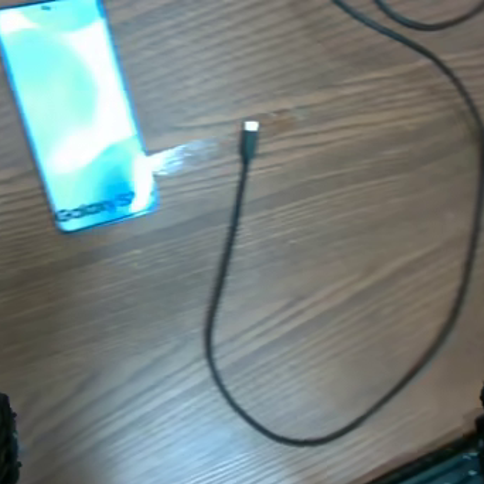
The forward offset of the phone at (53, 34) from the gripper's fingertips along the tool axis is 279 millimeters.
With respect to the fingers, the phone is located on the left.
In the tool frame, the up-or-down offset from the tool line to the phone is 70 millimeters up.
